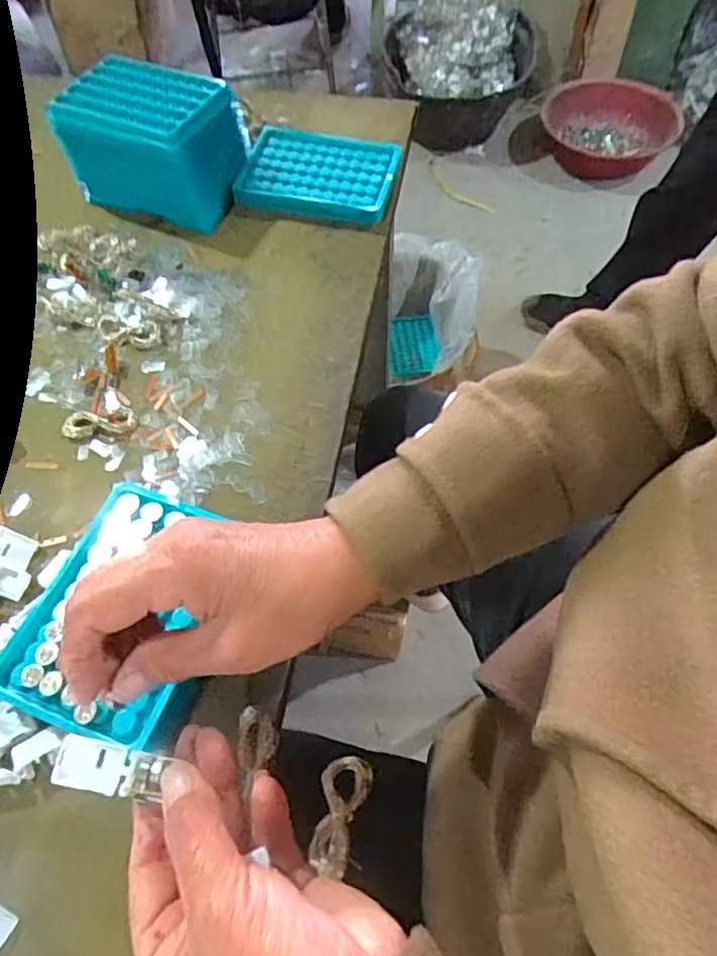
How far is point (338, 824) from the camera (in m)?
0.297
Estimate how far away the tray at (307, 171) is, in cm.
54.4
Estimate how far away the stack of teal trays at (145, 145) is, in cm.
51.7
